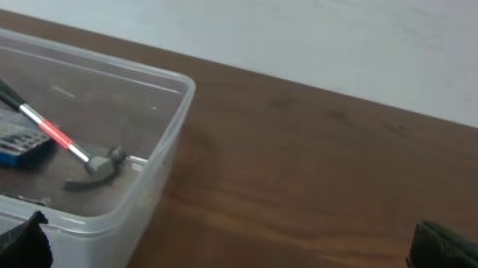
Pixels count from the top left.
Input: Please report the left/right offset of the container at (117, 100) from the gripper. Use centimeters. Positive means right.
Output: -10.4
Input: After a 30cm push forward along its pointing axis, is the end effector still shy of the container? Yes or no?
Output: No
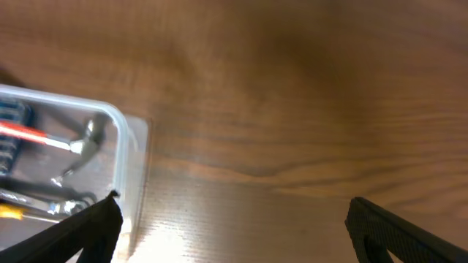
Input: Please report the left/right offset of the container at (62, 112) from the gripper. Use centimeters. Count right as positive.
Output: -17.9
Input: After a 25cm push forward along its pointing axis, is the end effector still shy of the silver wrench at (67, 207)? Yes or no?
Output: No
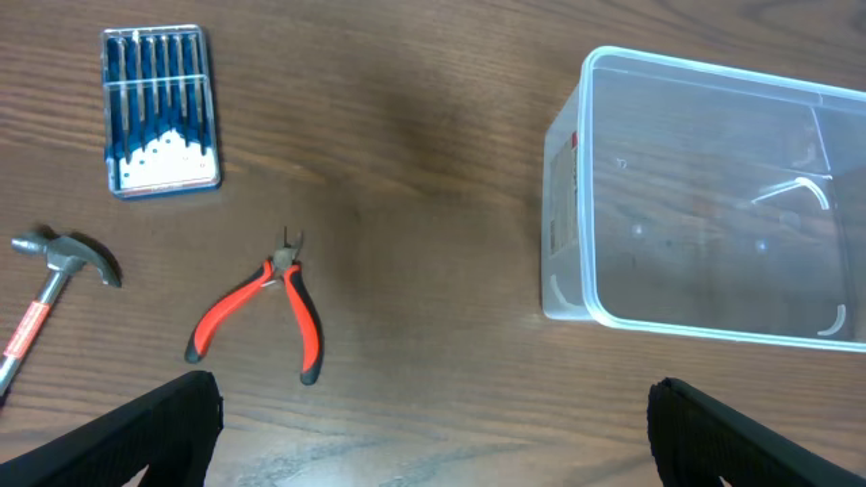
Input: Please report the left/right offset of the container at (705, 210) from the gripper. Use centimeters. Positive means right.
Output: 23.5
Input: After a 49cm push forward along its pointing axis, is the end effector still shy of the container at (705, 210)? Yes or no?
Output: No
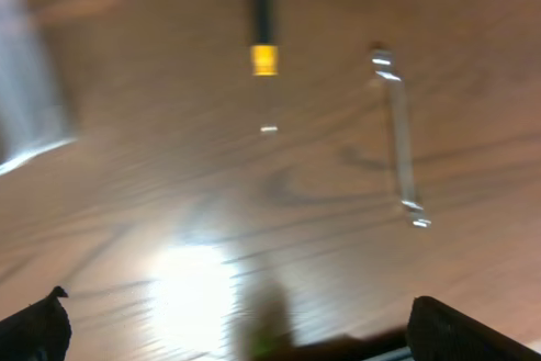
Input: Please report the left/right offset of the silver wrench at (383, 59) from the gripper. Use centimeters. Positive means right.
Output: 12.7
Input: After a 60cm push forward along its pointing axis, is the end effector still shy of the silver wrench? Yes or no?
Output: No
